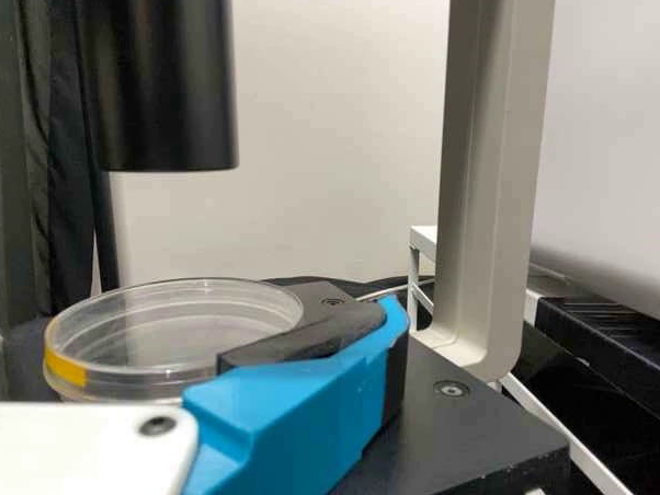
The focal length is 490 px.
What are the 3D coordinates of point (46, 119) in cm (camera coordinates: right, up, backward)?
(-46.4, 20.9, -80.8)

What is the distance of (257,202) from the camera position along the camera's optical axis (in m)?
0.903

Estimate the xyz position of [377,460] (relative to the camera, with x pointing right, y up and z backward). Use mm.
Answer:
(13, -59, -138)

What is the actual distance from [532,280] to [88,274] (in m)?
0.745

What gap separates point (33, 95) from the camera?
799mm

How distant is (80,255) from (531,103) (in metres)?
0.830

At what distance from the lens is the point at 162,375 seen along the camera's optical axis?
137 millimetres

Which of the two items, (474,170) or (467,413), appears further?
(474,170)

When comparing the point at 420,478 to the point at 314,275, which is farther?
the point at 314,275

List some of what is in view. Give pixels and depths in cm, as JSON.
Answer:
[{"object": "short yellow strip", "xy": [66, 368], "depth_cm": 14.4}]

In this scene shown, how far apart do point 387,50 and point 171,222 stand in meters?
0.492

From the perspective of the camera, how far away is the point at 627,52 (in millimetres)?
260

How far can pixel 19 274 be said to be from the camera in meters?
0.808

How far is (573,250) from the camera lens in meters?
0.310

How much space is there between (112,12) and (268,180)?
2.546 feet

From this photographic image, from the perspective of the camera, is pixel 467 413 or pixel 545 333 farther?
pixel 545 333

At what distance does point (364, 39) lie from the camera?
0.863 metres

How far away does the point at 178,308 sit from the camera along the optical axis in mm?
178
